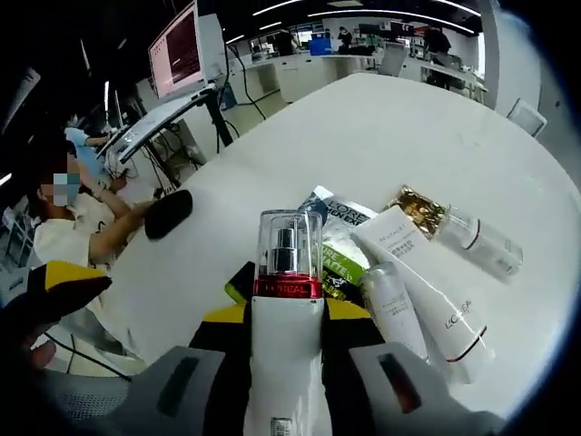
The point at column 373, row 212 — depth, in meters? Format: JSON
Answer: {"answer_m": 0.196}
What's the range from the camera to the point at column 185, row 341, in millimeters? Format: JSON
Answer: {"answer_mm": 147}
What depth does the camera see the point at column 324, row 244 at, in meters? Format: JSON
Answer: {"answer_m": 0.183}
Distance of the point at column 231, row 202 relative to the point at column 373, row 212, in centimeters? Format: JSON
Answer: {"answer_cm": 18.5}
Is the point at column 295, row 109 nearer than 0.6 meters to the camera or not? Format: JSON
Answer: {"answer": true}
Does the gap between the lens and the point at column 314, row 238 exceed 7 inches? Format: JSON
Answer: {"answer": false}
